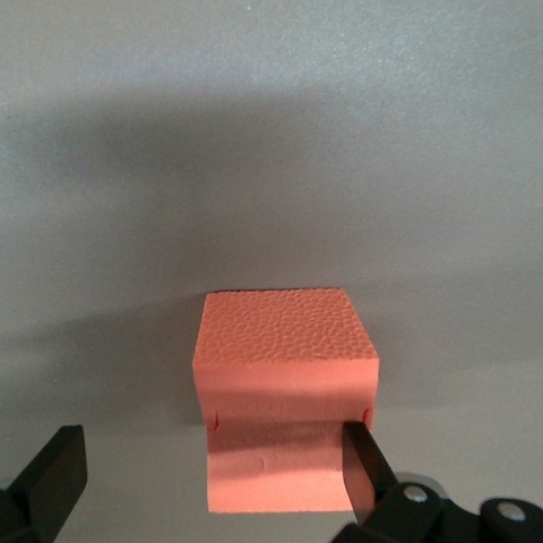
The orange block lies at roughly 14.5 cm from the camera.
For the orange block, the width is 5.8 cm.
The object referred to as the orange block is roughly 8.5 cm long.
